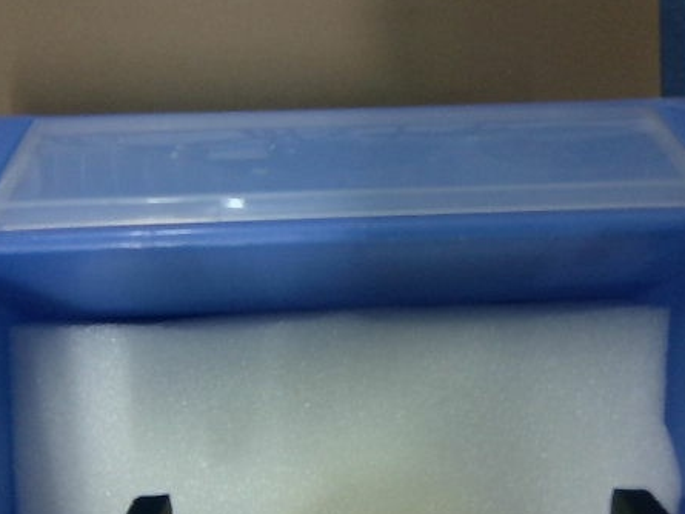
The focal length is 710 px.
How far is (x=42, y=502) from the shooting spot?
180mm

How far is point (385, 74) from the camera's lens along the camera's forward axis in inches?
8.52

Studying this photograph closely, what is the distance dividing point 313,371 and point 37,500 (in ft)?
0.252

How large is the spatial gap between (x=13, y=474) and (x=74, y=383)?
0.027 meters

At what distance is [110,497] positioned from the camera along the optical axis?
18.1cm

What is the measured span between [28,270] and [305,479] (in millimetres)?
86

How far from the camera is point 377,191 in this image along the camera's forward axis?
5.98 inches

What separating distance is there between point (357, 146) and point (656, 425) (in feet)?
0.359

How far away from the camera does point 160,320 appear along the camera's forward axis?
7.29 inches

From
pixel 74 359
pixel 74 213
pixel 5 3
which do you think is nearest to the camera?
pixel 74 213

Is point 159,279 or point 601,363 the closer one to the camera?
point 159,279

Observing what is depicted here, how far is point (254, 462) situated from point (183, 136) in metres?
0.085

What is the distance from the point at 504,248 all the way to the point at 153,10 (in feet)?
0.423

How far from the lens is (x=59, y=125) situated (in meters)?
0.164

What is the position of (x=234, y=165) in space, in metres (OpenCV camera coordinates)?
(-0.024, -0.020, 0.156)

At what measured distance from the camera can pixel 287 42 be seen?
0.215 metres

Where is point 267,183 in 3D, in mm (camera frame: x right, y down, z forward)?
(-16, -16, 152)

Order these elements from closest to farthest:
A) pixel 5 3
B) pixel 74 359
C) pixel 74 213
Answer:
1. pixel 74 213
2. pixel 74 359
3. pixel 5 3

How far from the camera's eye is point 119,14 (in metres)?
0.212

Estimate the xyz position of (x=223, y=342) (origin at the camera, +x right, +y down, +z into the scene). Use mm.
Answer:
(-31, 22, 183)

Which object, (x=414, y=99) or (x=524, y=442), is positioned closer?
(x=524, y=442)

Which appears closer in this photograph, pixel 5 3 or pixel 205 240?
pixel 205 240

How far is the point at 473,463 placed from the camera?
0.615 ft
